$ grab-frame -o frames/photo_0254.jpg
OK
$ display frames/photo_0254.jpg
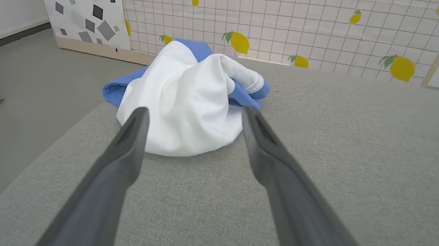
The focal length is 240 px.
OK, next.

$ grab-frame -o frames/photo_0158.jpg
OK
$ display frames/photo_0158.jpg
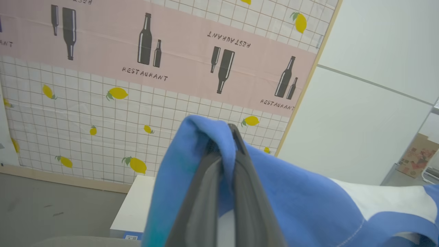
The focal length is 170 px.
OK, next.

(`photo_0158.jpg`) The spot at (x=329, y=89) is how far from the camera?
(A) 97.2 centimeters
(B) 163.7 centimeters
A

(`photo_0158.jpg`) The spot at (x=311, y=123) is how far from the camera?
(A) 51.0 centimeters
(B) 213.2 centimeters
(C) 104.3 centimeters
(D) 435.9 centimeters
C

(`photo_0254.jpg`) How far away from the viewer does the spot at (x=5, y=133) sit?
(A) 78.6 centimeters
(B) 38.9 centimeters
A

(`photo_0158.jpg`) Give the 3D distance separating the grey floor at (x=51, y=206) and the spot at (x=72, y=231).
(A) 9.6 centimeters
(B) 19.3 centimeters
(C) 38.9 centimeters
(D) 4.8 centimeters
B

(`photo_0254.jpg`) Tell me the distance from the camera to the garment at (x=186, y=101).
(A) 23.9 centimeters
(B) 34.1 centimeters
A

